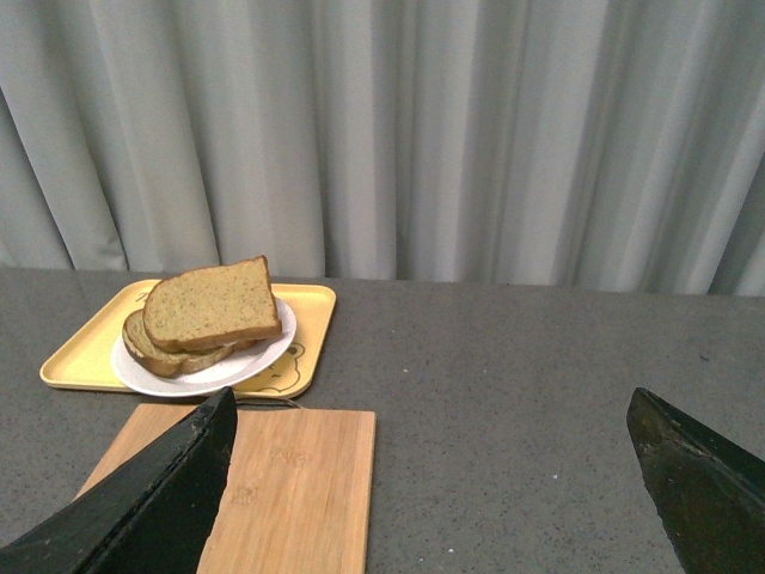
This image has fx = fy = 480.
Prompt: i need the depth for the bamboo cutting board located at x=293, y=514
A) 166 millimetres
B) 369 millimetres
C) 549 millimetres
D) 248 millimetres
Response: B) 369 millimetres

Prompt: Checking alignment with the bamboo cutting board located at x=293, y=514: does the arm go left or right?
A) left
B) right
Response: A) left

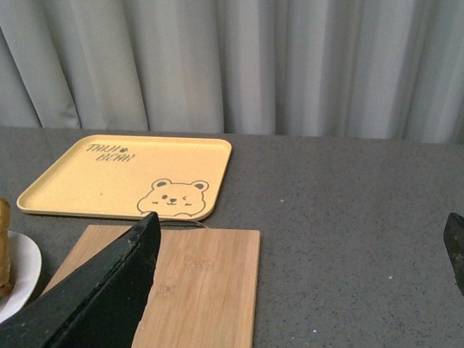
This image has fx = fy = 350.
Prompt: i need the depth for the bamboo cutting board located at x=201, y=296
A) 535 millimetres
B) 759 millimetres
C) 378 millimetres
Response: C) 378 millimetres

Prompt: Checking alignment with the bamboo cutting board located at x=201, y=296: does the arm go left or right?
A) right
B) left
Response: B) left

